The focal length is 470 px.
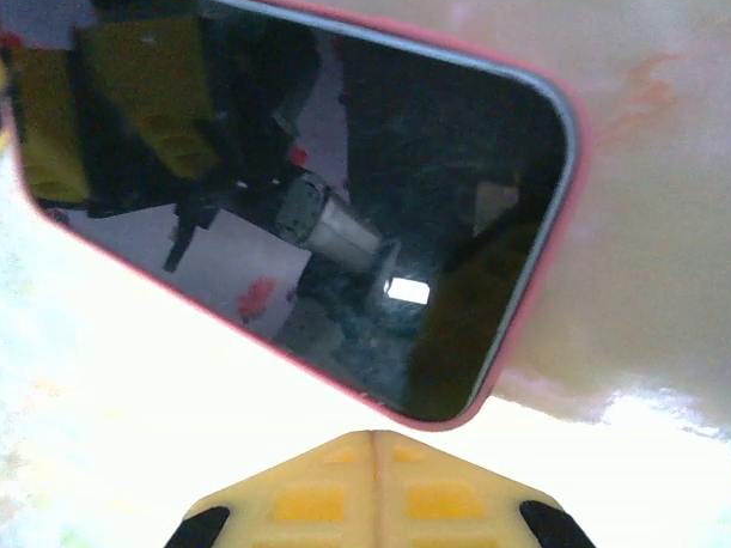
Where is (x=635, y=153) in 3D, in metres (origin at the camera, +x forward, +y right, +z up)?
(0.077, 0.045, 0.020)

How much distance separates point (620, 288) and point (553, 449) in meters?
0.04

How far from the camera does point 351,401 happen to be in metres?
0.12

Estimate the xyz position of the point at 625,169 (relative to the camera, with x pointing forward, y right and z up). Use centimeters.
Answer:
(7.9, 4.4, 1.8)

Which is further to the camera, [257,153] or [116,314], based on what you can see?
[116,314]

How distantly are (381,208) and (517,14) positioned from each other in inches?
1.70

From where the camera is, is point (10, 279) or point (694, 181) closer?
point (694, 181)

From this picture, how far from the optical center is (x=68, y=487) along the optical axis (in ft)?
0.71

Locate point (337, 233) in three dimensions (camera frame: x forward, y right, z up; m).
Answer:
(0.106, -0.006, 0.009)

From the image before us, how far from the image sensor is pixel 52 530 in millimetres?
242

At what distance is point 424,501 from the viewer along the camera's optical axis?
0.07 meters

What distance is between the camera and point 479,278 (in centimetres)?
9.4

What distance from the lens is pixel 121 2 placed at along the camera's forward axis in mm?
110

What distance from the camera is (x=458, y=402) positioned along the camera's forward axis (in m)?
0.10

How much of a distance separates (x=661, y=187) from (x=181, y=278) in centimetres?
12.0

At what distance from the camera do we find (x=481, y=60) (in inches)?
3.28

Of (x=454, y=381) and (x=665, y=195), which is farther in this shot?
(x=454, y=381)

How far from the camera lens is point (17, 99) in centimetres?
13.3

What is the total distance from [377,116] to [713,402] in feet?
0.27

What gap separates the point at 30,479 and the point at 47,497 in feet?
0.04

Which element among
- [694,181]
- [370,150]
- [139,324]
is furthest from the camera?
[139,324]

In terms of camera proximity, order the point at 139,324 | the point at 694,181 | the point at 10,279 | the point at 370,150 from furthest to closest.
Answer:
the point at 10,279, the point at 139,324, the point at 370,150, the point at 694,181

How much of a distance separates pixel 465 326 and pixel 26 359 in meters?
0.20
